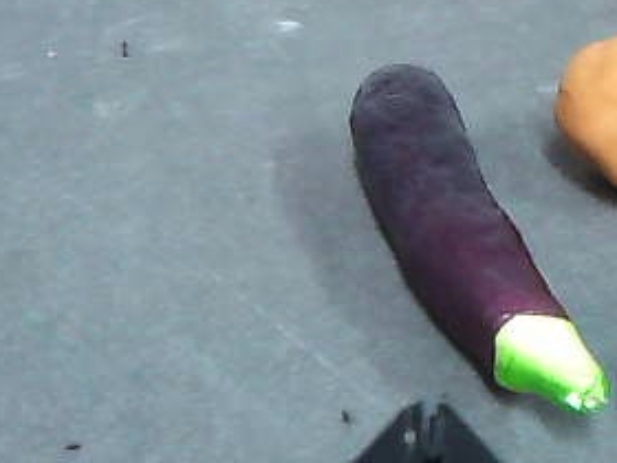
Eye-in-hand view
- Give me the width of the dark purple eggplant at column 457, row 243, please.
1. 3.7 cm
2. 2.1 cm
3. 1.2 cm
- 1.
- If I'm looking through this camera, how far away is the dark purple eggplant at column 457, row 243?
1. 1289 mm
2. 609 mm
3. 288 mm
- 3.
